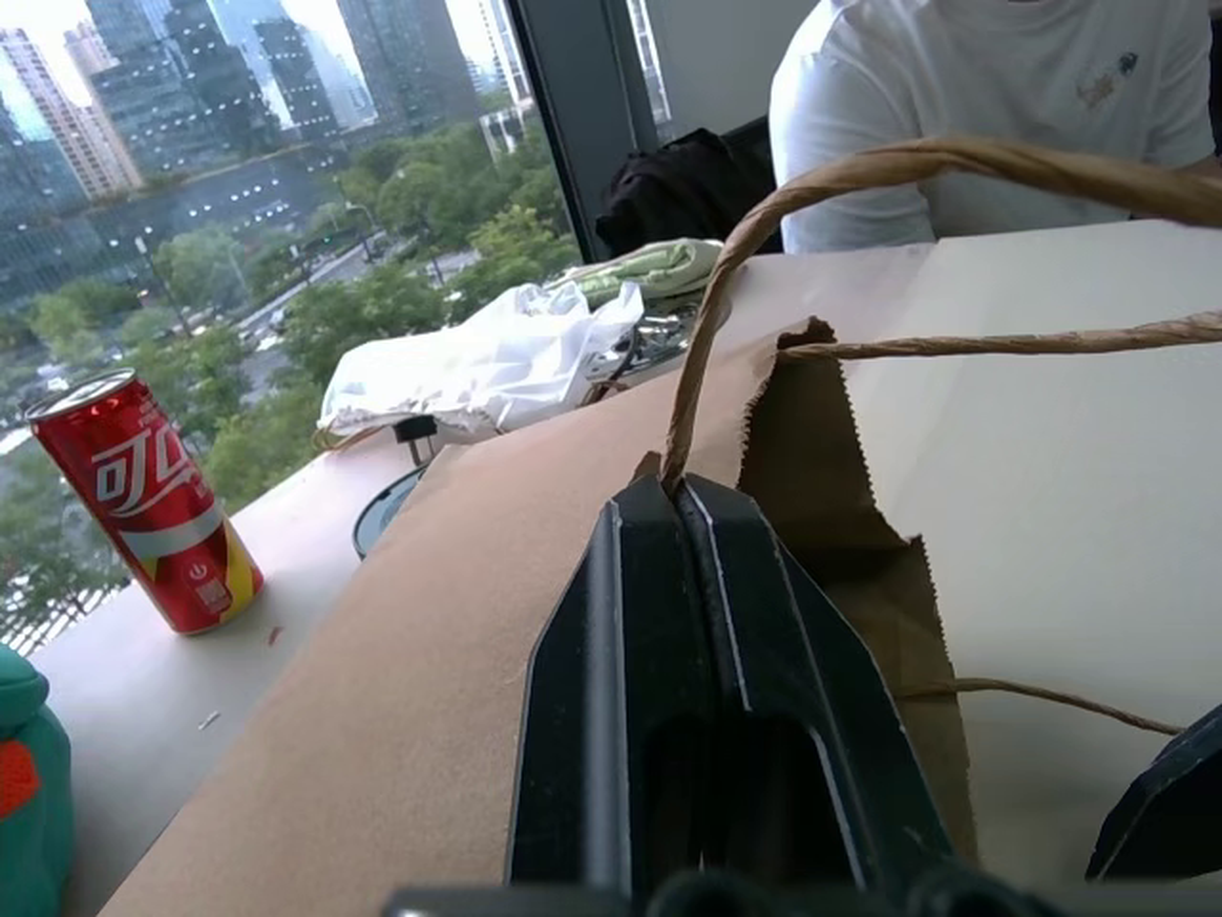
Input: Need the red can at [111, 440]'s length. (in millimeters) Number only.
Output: 154
